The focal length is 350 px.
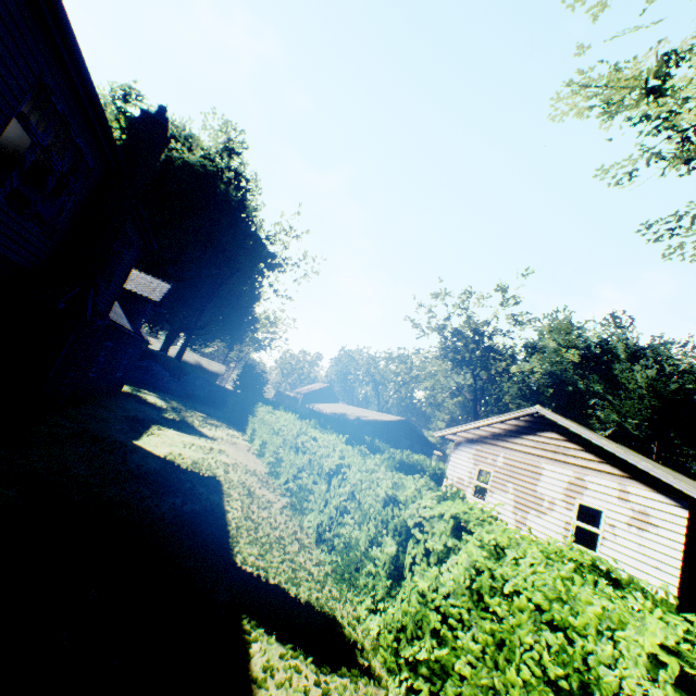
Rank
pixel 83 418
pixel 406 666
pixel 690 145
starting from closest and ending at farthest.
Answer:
pixel 406 666 < pixel 690 145 < pixel 83 418

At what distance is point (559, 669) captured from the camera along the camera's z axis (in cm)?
322

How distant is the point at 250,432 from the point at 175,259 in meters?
34.8

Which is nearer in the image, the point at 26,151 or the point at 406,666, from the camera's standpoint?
the point at 406,666

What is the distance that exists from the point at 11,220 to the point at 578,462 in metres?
17.7

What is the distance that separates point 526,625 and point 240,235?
49894 millimetres

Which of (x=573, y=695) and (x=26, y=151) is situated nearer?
(x=573, y=695)

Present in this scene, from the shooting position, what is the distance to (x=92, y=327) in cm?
1270

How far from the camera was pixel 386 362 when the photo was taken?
6800 cm

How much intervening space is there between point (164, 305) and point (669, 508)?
25149 mm

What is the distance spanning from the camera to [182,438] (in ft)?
48.2

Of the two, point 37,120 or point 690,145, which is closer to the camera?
point 690,145

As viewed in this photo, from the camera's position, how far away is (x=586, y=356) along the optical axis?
62250 millimetres

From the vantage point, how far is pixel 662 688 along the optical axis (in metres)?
2.64

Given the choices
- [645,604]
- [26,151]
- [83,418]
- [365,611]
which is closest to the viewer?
[645,604]

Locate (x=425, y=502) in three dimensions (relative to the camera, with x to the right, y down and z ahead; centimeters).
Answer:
(130, 258, 580)

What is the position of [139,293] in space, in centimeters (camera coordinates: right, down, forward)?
(-1143, -301, 1909)

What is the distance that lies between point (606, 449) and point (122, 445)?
1613 cm

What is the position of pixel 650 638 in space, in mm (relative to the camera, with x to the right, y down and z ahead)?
(2419, 2323, 2779)

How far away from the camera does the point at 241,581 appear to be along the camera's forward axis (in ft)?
18.2

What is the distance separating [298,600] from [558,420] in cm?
1252

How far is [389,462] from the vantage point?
9.40 m

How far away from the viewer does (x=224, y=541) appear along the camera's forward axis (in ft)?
22.3
